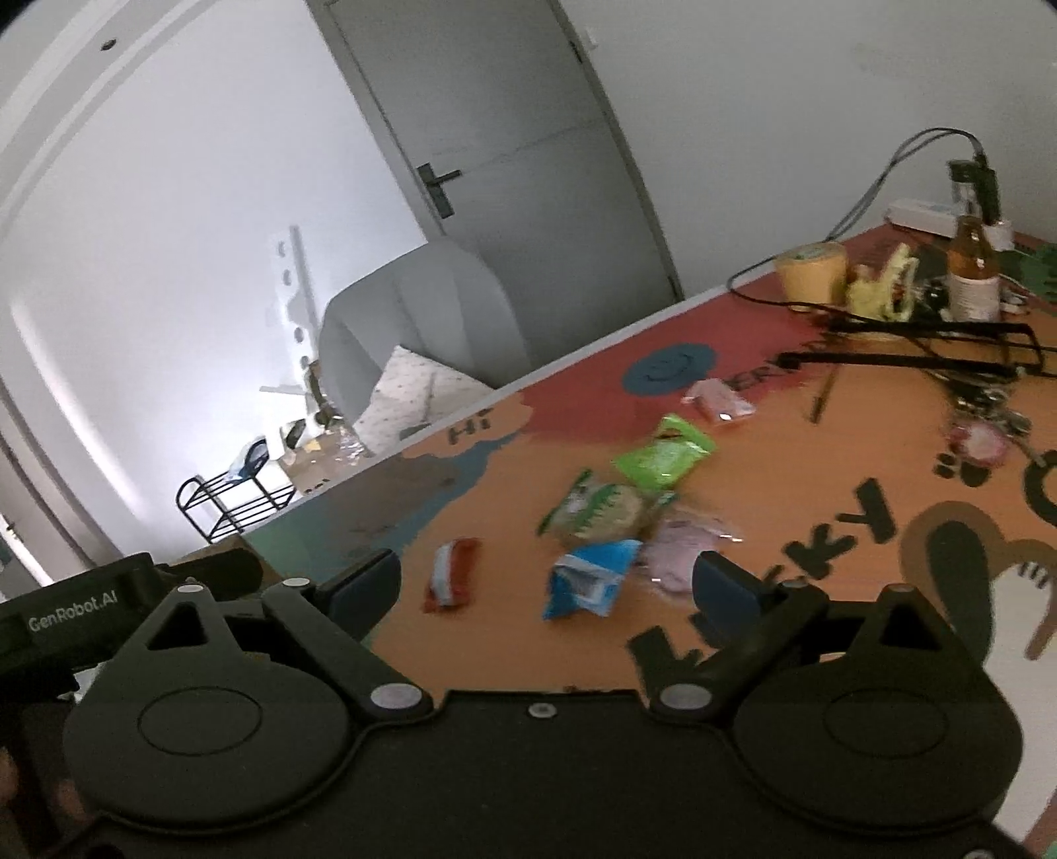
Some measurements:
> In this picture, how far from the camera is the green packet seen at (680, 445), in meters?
about 0.327m
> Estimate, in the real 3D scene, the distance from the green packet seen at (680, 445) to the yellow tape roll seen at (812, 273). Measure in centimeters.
about 24.8cm
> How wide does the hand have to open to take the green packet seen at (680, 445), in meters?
about 0.033m
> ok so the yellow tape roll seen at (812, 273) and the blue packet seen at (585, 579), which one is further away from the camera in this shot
the yellow tape roll
